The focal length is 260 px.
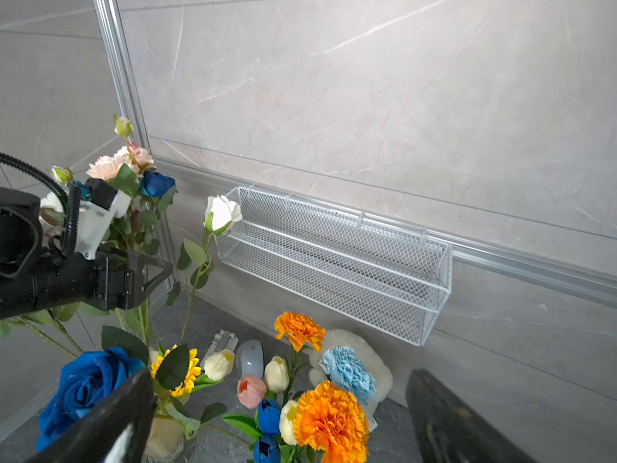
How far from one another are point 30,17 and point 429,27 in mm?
690

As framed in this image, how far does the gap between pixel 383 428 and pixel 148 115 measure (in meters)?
0.904

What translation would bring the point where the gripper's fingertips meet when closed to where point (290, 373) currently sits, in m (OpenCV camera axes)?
(-0.019, 0.138, 0.271)

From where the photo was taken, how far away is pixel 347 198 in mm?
507

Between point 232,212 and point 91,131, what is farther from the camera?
point 91,131

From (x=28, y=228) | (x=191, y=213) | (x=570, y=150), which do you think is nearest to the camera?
(x=28, y=228)

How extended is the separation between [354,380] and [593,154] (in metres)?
0.383

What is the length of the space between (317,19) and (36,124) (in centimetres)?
58.2

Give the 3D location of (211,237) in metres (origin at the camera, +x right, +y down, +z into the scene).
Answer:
(-0.161, 0.009, 0.411)

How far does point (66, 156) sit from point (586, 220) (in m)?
0.940

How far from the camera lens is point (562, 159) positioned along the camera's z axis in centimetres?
35.8

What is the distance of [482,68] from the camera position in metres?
0.347

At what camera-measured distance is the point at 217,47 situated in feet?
1.570

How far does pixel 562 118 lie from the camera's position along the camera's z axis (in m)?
0.341

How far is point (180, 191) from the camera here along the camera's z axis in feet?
2.312

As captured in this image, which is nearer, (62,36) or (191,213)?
(62,36)

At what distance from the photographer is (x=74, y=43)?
50.5 centimetres

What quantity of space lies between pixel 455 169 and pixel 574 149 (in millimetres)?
122

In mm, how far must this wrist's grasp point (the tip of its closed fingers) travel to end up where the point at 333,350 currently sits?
269

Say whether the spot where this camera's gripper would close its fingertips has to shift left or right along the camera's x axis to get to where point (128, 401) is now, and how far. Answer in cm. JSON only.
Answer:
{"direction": "left", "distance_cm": 4.4}

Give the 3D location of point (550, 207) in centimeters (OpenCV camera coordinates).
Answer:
(32.9, -3.1, 38.6)

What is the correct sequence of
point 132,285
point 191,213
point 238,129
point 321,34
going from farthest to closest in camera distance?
point 191,213, point 238,129, point 321,34, point 132,285

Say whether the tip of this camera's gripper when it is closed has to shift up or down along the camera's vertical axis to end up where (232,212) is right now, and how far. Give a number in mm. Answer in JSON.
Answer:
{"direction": "up", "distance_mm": 78}

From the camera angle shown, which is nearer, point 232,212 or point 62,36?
point 232,212

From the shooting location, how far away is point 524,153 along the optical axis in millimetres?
370

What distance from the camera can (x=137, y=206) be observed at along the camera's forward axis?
16.39 inches

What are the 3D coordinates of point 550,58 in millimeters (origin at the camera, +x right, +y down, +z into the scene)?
(273, -183, 321)
